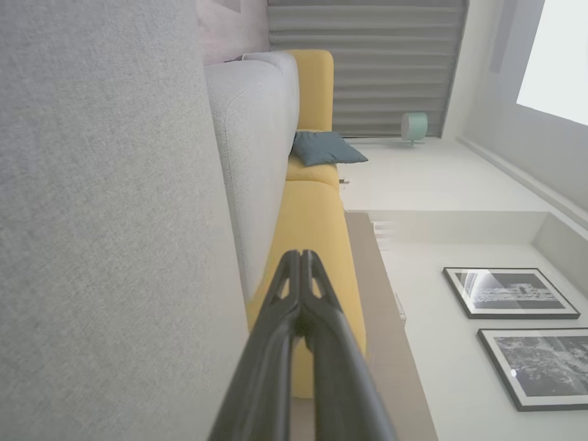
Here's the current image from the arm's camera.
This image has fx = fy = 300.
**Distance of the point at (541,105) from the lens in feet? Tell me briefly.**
7.9ft from the camera.

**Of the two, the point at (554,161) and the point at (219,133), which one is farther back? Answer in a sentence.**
I think the point at (554,161).

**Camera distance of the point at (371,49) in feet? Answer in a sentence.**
It's 11.0ft away.

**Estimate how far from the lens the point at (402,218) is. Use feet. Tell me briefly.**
Around 7.0ft.

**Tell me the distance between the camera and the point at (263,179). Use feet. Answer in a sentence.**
It's 2.6ft away.

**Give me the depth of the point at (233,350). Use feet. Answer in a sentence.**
The depth is 1.4ft.

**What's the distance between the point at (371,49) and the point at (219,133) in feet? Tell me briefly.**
Around 11.1ft, point to point.

